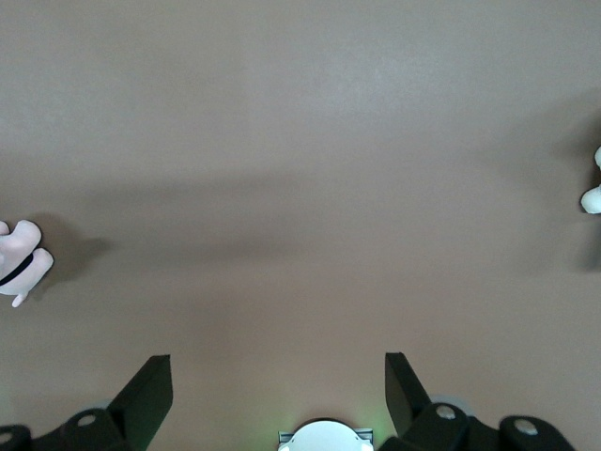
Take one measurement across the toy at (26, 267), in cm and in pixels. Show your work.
Real size ≈ 13.1 cm
Endpoints: (26, 221), (26, 296)
Size in the image = 296 - 221 = 75 px
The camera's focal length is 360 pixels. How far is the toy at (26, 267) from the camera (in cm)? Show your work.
Depth = focal length × real size / size in the image = 360 × 13.1 / 75 = 62.9 cm
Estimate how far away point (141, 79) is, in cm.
54.5
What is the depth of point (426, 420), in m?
0.10
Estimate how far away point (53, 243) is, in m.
0.62
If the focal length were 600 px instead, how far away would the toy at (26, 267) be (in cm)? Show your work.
Depth = focal length × real size / size in the image = 600 × 13.1 / 75 = 104.8 cm
